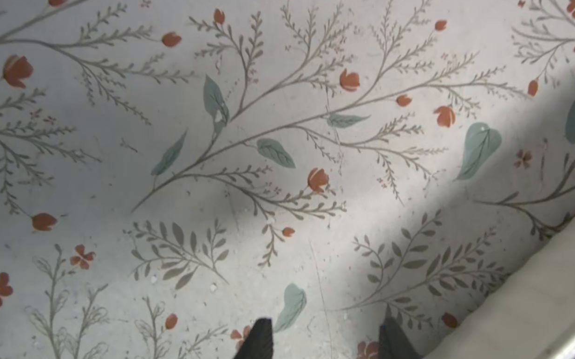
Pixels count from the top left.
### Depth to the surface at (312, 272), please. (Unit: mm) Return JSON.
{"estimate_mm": 169}

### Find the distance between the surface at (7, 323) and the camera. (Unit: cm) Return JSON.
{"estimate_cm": 18.3}

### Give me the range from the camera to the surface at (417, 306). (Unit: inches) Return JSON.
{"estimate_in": 6.5}

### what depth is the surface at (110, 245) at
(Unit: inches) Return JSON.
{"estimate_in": 6.9}

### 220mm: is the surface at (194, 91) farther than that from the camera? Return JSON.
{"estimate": false}

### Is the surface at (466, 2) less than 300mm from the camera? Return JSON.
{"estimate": true}

